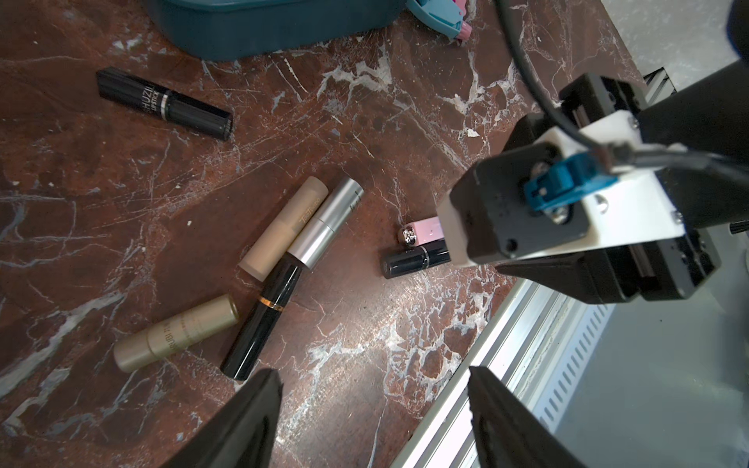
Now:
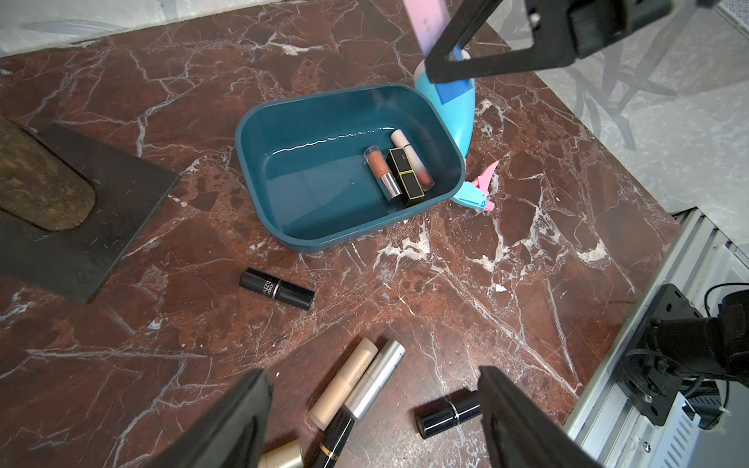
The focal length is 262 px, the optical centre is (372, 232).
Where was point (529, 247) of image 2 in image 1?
[505, 90]
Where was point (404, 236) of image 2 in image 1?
[358, 59]
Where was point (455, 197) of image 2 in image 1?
[424, 10]
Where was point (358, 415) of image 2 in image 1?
[307, 262]
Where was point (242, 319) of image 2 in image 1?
[119, 150]
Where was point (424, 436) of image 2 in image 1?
[389, 277]
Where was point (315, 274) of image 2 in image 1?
[231, 96]
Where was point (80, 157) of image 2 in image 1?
out of view
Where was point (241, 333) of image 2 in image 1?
[121, 169]
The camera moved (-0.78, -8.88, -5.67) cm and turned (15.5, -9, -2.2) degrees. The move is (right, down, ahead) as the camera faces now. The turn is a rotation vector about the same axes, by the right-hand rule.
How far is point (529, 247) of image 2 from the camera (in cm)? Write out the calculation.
Same point in image 1: (505, 90)
Lens distortion: small, but non-square pixels can throw off triangulation
Depth ≈ 38.3 cm
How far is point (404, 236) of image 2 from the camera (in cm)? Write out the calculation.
Same point in image 1: (358, 59)
Lens distortion: small, but non-square pixels can throw off triangulation
Depth ≈ 34.2 cm
